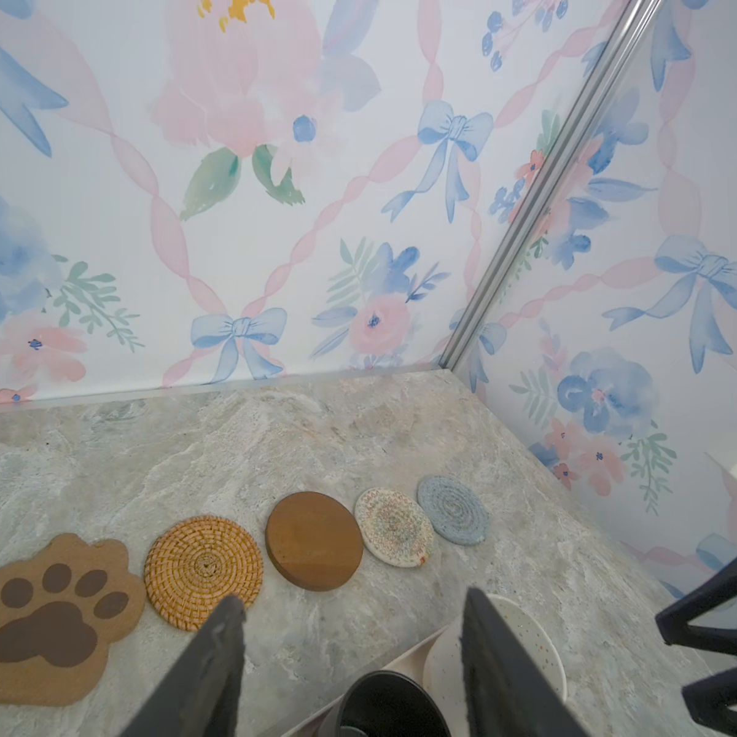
Ignore everything else; how wide is the dark wooden disc near 312,530? Give it in centimetres. Digits only.
10.6
Judging from the image, how far is the dark wooden disc near 312,530 from the cream woven round near 202,564? Give it in centimetres. Digits only.
11.8
how far away is the cream woven round near 202,564 from the camera in this shot
Give it in centimetres. Digits only.
39.3
Give me the depth of the dark wooden disc near 312,530. Give it in centimetres. Digits only.
45.6
